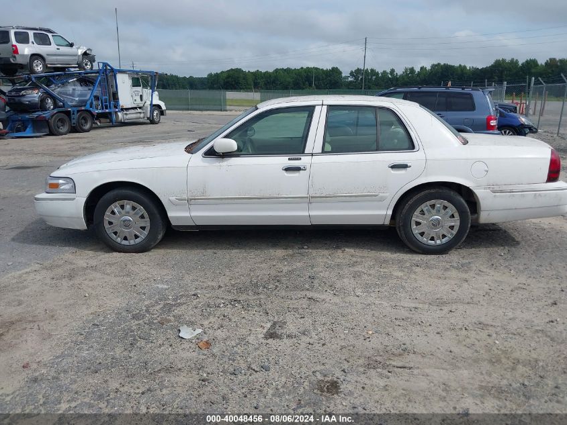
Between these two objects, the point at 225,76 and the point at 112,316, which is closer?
the point at 112,316

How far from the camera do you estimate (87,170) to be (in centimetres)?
532

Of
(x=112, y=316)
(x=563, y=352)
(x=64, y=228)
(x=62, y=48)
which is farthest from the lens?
(x=62, y=48)

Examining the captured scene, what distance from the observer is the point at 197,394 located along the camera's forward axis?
2.97 metres

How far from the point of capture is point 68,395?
2972mm

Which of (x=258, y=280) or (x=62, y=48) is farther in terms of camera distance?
(x=62, y=48)

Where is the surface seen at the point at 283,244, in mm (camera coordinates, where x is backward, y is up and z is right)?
(-5660, -370, -4)

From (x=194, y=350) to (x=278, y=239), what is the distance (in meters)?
2.53

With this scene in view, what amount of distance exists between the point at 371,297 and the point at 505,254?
1.95 m

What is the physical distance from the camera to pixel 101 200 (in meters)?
5.27

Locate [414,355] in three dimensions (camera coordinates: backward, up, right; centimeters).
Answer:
(-336, -98, 90)

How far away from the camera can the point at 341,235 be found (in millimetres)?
5930

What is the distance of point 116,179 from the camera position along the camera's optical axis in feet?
17.2

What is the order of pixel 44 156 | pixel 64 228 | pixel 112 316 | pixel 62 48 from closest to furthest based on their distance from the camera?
pixel 112 316 < pixel 64 228 < pixel 44 156 < pixel 62 48

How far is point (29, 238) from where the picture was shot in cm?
601

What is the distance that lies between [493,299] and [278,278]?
1901mm

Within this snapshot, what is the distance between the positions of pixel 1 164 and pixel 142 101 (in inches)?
528

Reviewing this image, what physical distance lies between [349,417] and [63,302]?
8.96 feet

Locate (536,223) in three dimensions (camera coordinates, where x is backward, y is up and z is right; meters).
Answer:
(-6.42, -0.15, 3.29)

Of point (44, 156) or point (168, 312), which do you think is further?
point (44, 156)

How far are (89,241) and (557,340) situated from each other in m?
4.92

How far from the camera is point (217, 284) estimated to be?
4589 mm

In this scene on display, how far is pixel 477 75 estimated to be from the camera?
69081 millimetres
